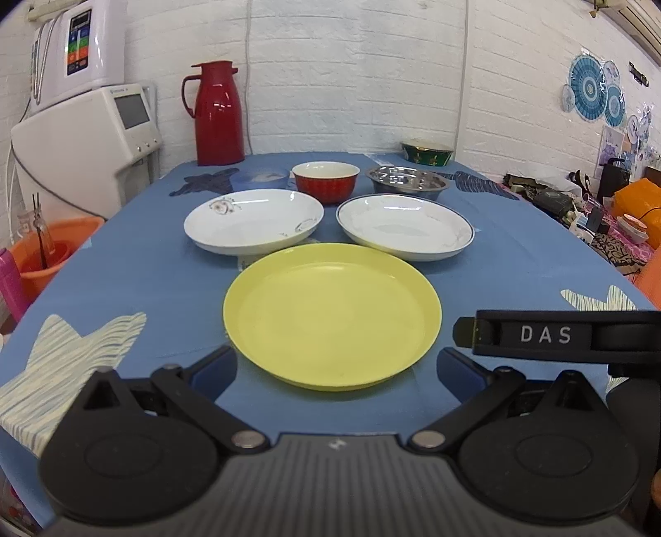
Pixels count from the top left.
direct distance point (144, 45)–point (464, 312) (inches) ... 41
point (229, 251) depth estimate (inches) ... 12
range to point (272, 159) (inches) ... 31
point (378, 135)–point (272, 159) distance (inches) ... 13
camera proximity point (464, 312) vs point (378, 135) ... point (464, 312)
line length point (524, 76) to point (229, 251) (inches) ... 46
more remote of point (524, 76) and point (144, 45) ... point (524, 76)
